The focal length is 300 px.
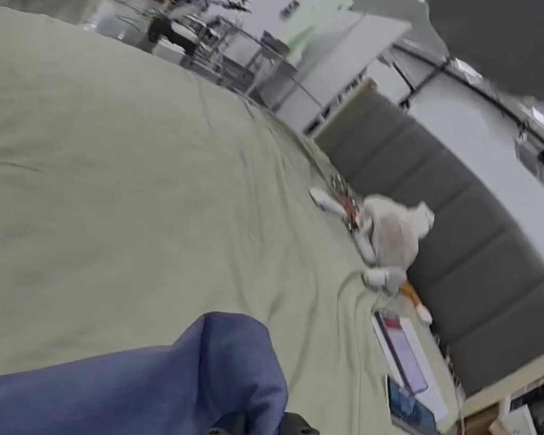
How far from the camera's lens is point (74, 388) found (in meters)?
0.106

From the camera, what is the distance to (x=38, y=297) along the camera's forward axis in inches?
6.35

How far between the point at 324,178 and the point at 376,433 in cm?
70.3

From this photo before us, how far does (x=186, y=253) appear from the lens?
29.5 cm

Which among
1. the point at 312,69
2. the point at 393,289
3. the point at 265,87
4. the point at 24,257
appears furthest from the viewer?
the point at 265,87

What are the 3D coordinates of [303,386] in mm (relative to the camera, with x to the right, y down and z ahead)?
(32, 166, 260)

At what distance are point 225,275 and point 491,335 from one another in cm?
67.4

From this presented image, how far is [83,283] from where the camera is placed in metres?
0.195

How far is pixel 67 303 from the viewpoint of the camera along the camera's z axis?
0.174 meters

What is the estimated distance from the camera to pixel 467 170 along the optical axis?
0.748 m

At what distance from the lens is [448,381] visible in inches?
20.22

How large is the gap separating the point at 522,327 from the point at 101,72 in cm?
108.3

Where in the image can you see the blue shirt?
(89, 428)

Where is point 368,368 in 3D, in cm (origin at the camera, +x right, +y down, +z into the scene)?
(13.4, 20.1, 35.4)

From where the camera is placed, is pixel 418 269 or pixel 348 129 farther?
pixel 348 129

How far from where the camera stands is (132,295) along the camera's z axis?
8.58 inches

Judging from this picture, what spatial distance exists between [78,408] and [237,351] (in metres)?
0.085

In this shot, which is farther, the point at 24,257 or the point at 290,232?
the point at 290,232
